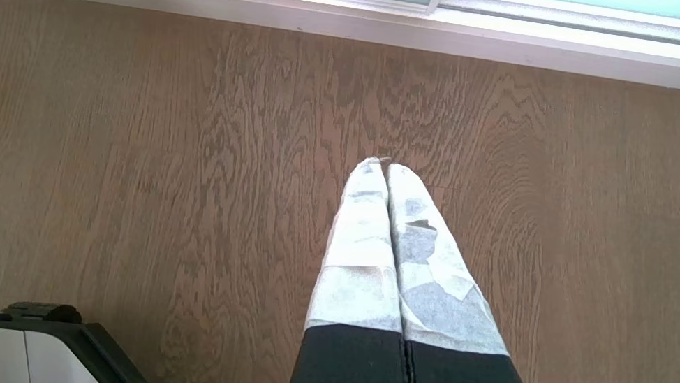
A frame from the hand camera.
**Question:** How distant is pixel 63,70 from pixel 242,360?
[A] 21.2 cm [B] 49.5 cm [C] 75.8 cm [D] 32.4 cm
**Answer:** B

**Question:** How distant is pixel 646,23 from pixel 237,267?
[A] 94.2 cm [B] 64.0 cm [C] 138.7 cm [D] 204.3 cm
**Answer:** B

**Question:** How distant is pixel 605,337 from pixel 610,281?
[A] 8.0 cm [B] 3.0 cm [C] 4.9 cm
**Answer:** A

